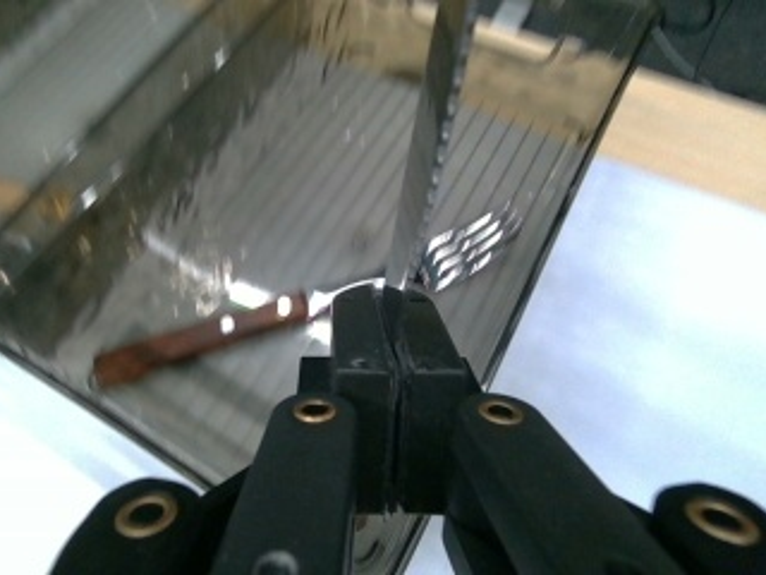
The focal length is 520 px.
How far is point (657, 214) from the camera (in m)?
0.26
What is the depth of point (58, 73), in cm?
32.4
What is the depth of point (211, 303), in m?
0.25
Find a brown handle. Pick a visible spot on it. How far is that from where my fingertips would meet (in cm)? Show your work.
Where the fingertips would meet: at (365, 327), depth ≈ 11.2 cm
Brown handle: at (123, 365), depth ≈ 22.9 cm
Forward = object depth - fingertip depth = 22.9 - 11.2 = 11.7 cm
Right of the fingertips ≈ -9.8 cm
Down from the fingertips ≈ 2.5 cm
Distance = √(forward² + right² + down²) = √(11.7² + (-9.8)² + 2.5²) = 15.5 cm
